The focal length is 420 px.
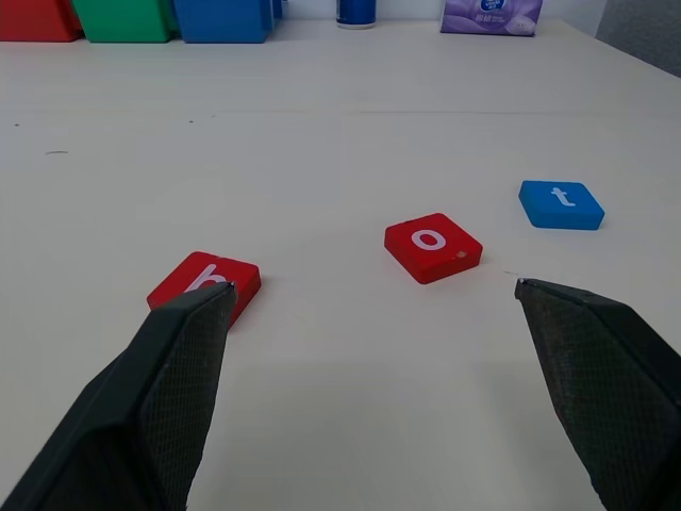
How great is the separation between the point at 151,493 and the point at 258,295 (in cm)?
11.1

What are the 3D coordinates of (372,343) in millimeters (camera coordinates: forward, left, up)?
(153, -14, -32)

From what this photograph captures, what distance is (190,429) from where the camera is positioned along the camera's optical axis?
73 millimetres

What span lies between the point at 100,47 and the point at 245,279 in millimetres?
479

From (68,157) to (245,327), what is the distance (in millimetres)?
188

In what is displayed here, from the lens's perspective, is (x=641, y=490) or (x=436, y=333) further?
(x=436, y=333)

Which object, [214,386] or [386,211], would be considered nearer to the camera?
[214,386]

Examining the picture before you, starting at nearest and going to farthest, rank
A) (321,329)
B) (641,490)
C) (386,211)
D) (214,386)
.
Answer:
(641,490), (214,386), (321,329), (386,211)

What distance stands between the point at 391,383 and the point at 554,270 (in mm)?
97

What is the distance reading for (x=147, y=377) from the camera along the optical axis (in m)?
0.06

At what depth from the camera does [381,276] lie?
0.594 feet

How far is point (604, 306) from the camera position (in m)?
0.08

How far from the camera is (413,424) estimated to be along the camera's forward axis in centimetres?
12.6

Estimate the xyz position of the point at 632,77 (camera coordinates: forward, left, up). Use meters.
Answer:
(0.408, -0.294, 0.176)

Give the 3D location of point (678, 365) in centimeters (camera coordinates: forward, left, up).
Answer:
(6.3, -5.2, -1.7)

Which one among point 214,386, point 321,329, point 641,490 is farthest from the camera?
point 321,329

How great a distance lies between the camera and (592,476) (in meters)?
0.07

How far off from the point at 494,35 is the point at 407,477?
0.58 metres

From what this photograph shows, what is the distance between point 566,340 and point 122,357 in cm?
8.0

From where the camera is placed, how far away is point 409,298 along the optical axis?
0.17 metres

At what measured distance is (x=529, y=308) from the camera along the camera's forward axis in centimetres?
9.8

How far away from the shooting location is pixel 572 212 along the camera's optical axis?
0.20 m

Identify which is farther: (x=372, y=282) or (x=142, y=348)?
(x=372, y=282)
